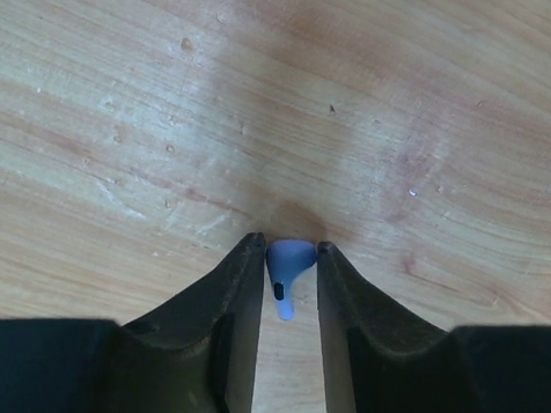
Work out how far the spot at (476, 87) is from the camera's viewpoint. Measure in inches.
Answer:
5.1
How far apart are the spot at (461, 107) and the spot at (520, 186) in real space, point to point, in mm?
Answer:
35
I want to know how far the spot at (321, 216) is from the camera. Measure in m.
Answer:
0.147
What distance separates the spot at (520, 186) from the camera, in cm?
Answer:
14.2
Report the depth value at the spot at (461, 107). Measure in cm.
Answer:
13.1
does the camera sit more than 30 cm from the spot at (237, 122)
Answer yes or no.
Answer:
No.
